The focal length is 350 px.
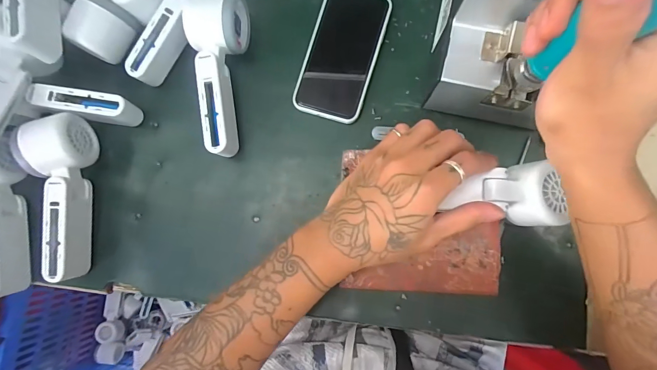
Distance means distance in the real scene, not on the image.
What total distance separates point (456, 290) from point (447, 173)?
0.398ft

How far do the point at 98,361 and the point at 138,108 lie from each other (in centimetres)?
87.1

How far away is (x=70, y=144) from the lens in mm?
343

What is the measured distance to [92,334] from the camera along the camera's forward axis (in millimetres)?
961

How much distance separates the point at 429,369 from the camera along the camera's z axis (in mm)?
471

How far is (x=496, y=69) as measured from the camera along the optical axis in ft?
0.97

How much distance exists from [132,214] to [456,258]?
33.1 cm

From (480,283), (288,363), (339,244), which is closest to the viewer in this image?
(339,244)

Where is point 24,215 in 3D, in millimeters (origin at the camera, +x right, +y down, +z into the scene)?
(-317, 32, 367)

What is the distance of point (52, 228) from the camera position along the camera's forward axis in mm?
341

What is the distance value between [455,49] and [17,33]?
385 millimetres

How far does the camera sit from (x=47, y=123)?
34.1 centimetres

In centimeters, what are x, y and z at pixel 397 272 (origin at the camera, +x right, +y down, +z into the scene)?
(6.3, 8.0, 32.1)

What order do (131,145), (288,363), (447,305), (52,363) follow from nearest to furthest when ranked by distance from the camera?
(447,305), (131,145), (288,363), (52,363)

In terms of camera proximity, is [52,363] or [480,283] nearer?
[480,283]

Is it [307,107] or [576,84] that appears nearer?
[576,84]

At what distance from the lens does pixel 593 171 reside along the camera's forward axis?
8.56 inches

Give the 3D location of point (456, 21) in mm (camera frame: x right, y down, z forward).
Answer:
(109, -139, 299)

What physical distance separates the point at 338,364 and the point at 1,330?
68.7cm

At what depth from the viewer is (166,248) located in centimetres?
38.0

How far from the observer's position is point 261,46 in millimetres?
387

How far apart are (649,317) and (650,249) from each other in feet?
0.17

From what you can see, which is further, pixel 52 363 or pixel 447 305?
pixel 52 363
